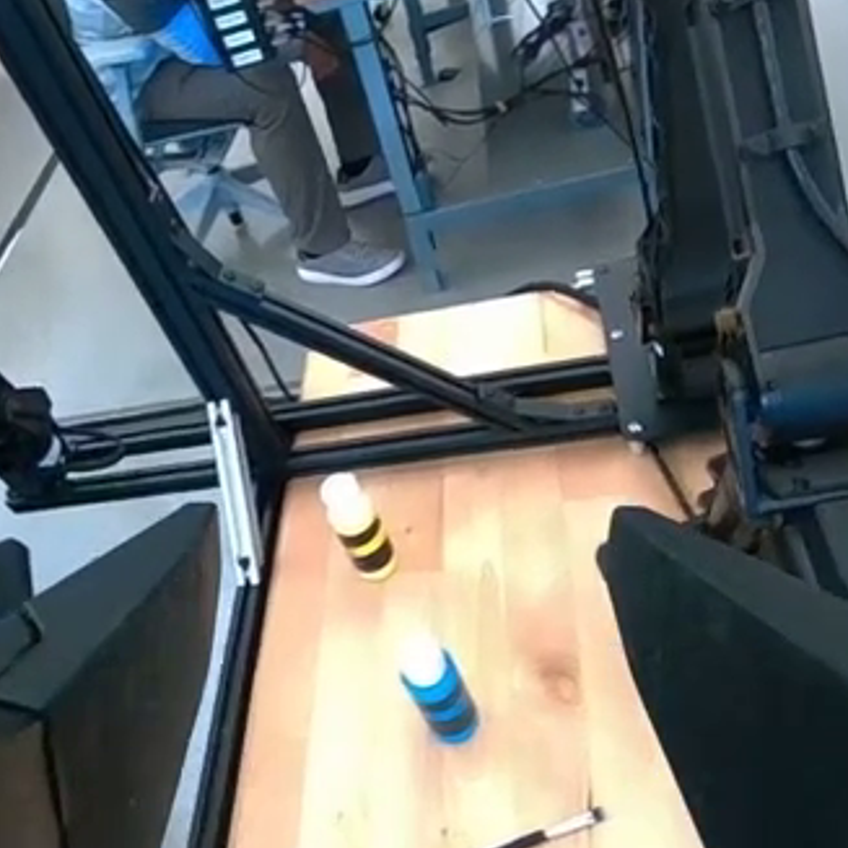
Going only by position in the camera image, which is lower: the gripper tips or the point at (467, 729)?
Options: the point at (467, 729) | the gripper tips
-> the point at (467, 729)
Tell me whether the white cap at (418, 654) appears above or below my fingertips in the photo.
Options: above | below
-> below
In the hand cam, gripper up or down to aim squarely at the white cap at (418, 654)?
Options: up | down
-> down
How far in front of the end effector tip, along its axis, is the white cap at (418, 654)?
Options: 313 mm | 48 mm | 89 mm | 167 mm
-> 313 mm
